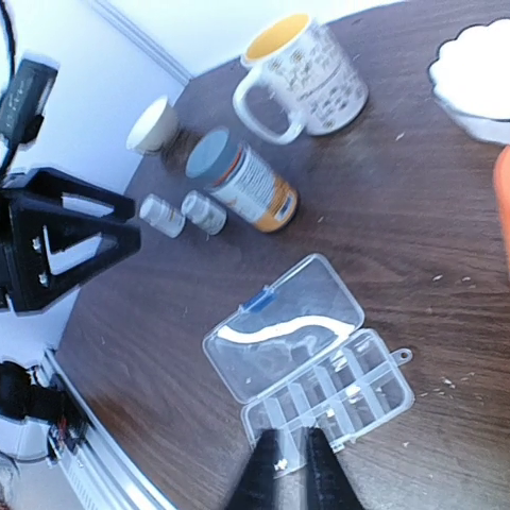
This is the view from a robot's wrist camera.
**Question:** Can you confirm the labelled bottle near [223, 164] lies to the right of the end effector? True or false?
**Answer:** False.

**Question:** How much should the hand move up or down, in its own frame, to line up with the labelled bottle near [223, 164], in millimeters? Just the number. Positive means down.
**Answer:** -37

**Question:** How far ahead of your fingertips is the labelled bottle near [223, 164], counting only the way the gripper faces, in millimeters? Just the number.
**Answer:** 234

